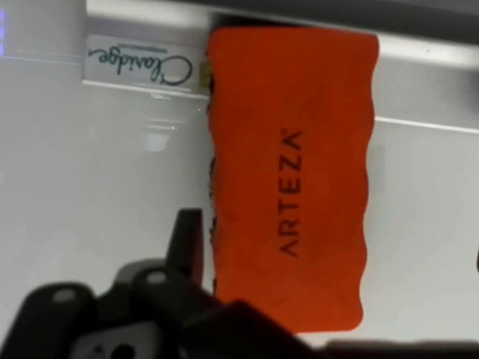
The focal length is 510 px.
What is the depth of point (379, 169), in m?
0.229
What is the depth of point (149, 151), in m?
0.215
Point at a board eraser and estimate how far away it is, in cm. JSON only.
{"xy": [290, 112], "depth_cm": 17.2}
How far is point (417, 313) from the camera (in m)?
0.260
